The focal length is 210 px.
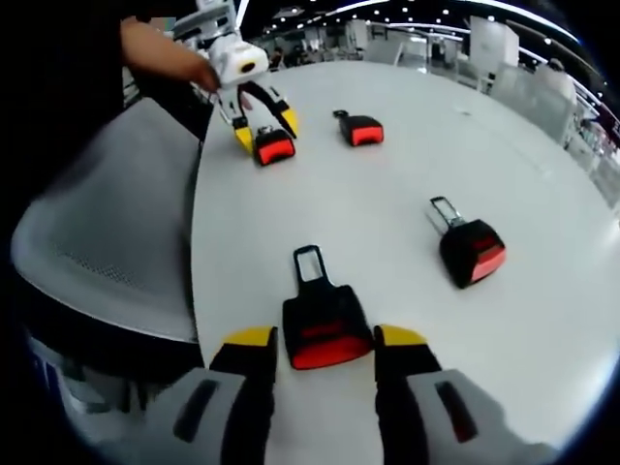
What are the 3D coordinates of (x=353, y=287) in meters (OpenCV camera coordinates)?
(0.026, 0.036, 0.145)

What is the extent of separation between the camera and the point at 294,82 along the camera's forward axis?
656mm

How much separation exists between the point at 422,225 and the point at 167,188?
32.7 centimetres

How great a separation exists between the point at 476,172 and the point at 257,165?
0.303 meters

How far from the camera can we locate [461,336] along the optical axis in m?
0.106

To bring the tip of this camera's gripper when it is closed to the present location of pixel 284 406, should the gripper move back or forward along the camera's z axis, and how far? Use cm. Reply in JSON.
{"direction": "back", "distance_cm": 2.7}

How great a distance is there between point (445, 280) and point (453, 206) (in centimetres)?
8.6

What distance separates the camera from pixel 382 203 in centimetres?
18.8

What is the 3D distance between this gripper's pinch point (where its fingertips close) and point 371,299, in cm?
4.1

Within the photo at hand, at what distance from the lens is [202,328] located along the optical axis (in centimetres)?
13.8

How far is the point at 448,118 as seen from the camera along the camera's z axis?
0.315m

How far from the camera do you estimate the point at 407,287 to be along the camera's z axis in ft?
0.451

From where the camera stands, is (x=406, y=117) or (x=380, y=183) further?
(x=406, y=117)

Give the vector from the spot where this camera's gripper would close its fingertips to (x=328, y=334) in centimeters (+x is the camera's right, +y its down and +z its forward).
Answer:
(0.3, -0.9, -2.3)

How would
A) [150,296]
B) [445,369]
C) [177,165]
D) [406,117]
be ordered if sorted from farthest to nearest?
[406,117] → [177,165] → [150,296] → [445,369]

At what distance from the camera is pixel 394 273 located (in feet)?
0.478

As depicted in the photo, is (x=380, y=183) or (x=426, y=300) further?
(x=380, y=183)

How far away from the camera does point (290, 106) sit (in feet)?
1.396

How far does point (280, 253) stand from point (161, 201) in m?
0.191

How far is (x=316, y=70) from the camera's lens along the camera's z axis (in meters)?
0.884

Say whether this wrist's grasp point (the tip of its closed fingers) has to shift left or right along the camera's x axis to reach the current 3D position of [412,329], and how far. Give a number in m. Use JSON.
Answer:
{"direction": "right", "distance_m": 0.061}

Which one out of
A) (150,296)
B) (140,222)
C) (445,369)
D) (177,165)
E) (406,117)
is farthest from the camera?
(406,117)

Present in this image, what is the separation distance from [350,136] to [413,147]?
0.301 feet

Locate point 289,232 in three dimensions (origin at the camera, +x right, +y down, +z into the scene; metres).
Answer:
(-0.025, -0.004, 0.183)

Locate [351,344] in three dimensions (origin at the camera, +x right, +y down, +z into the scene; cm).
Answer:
(1.8, 5.7, 9.8)

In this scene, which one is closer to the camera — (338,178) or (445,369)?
(445,369)

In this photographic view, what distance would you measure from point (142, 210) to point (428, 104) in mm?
602
